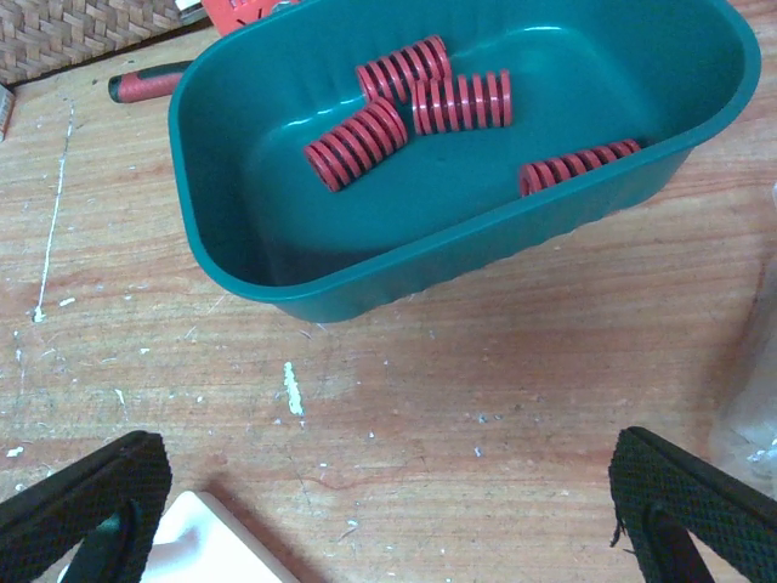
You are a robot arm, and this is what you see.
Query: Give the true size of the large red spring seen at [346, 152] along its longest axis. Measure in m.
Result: Roughly 0.05 m
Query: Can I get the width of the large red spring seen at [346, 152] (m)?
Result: Roughly 0.03 m
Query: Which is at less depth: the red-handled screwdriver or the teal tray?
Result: The teal tray
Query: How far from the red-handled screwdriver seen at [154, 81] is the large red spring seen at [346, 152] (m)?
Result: Roughly 0.17 m
